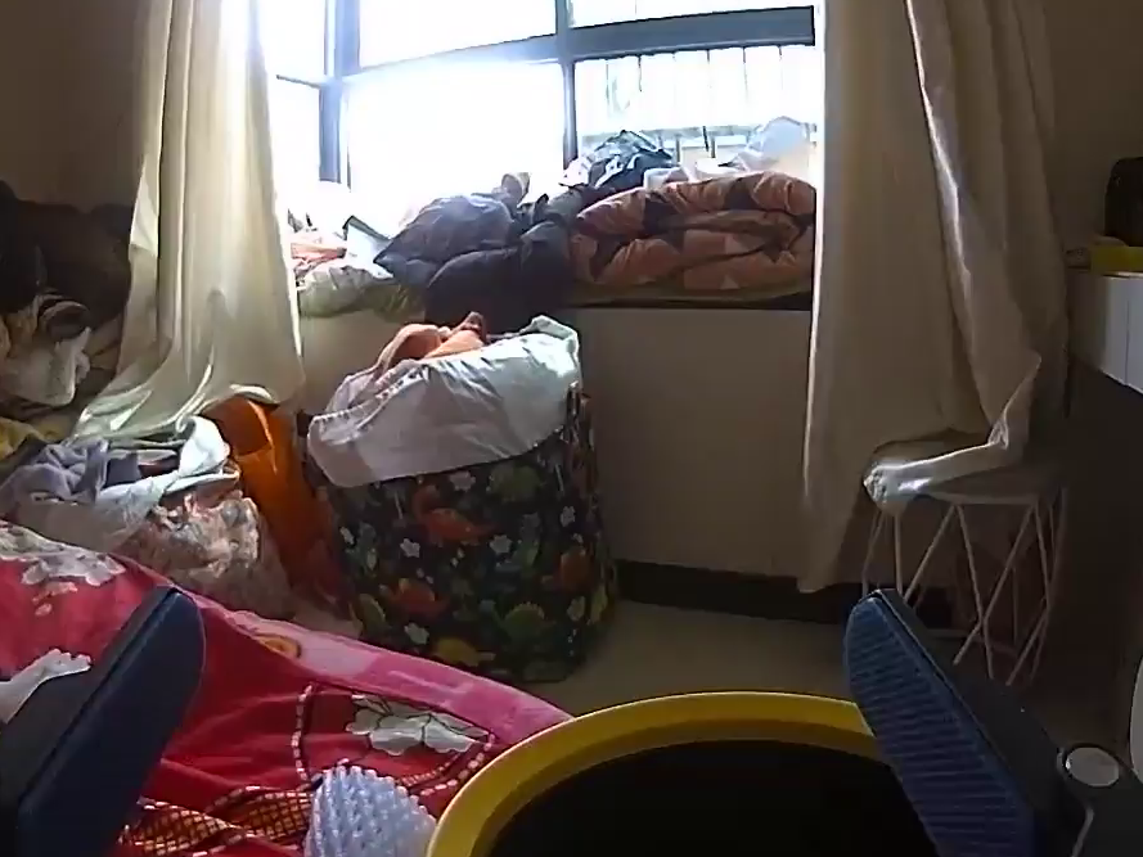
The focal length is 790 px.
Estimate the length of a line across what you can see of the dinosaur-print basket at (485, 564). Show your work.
Physical size ≈ 49.3 cm
Edges: (350, 598), (601, 525)
Size in pixels = √((601 − 350)² + (598 − 525)²) = 261 px
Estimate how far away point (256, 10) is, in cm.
182.7
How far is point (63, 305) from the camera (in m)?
1.673
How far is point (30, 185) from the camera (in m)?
2.338
